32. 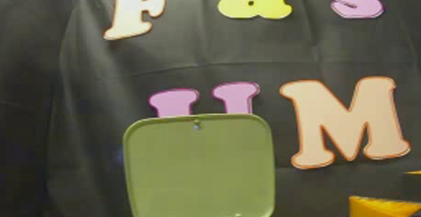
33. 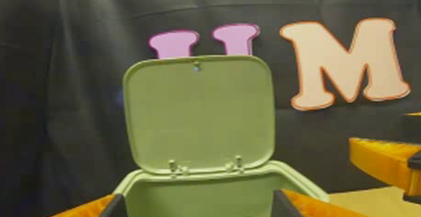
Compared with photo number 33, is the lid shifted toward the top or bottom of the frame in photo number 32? bottom
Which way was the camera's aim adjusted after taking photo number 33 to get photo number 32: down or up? up
